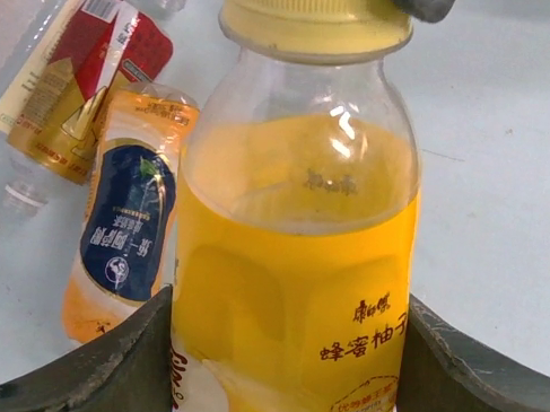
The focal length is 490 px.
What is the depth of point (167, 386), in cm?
11.5
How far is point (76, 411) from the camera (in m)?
0.069
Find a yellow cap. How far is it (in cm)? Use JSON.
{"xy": [303, 12], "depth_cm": 7.1}
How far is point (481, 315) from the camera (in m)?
0.313
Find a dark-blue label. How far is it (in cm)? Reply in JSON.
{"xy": [123, 238], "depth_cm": 32.4}
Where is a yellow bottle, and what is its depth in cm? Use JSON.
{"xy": [299, 174], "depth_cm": 8.7}
